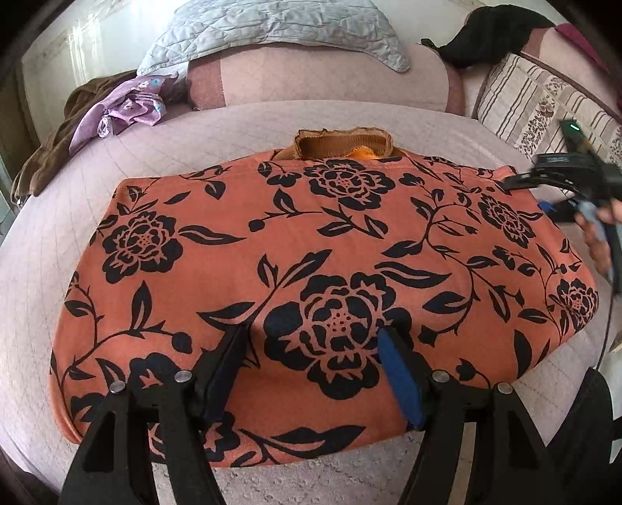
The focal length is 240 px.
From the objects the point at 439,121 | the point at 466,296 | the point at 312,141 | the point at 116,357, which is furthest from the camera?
the point at 439,121

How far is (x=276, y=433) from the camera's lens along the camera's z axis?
76 millimetres

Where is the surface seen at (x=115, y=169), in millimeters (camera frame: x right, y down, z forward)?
(-296, -131, 258)

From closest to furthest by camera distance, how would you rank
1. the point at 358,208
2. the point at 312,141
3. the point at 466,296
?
the point at 466,296
the point at 358,208
the point at 312,141

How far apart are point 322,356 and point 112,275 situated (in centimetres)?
14.1

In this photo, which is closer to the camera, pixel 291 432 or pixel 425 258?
pixel 291 432

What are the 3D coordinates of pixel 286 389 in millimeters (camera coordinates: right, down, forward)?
(-11, 59, 90)

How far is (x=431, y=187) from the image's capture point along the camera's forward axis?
0.653 feet

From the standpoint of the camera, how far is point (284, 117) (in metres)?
0.360

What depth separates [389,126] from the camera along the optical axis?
341 millimetres

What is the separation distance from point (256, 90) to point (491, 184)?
501 millimetres

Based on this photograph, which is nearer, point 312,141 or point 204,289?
point 204,289

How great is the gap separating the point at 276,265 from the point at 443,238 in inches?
4.63

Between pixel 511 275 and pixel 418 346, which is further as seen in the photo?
pixel 511 275

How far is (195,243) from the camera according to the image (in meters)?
0.142

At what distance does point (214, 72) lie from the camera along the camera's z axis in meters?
0.405

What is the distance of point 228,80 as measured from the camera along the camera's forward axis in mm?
423

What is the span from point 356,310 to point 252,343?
0.054 m

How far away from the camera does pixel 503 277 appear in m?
0.130

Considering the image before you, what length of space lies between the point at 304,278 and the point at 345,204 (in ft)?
0.240

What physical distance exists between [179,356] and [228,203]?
114 millimetres

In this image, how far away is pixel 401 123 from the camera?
0.364m

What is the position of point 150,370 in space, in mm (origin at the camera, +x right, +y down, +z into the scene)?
(-79, 57, 88)
